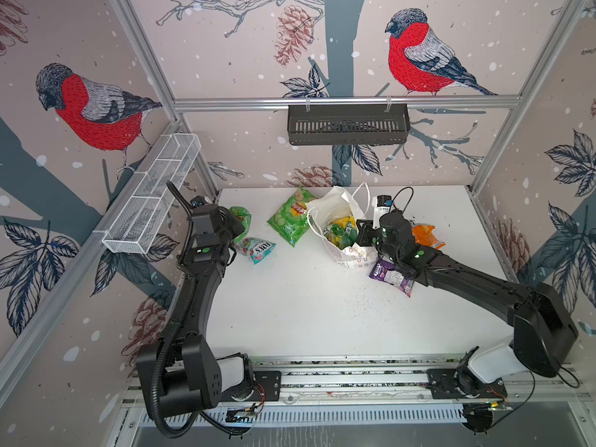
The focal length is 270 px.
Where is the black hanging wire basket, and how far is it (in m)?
(307, 126), 0.948 m
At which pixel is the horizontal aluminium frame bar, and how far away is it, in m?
(305, 101), 0.914 m
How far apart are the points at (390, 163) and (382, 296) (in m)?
0.563
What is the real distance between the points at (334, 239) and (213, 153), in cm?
61.4
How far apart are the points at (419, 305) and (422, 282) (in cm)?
33.4
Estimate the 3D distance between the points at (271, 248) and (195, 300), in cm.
52.6
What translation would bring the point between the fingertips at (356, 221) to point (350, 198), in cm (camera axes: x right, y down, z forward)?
-1.8, -7.1, 0.3
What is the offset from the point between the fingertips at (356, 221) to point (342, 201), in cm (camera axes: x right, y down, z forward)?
-4.0, -6.2, 4.3
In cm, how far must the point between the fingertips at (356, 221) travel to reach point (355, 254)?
10.2
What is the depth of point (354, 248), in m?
0.805
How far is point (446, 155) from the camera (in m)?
1.143
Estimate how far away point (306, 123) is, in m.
0.951
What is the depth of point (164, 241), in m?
0.926
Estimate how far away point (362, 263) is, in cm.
95.8
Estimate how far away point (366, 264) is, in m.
0.960
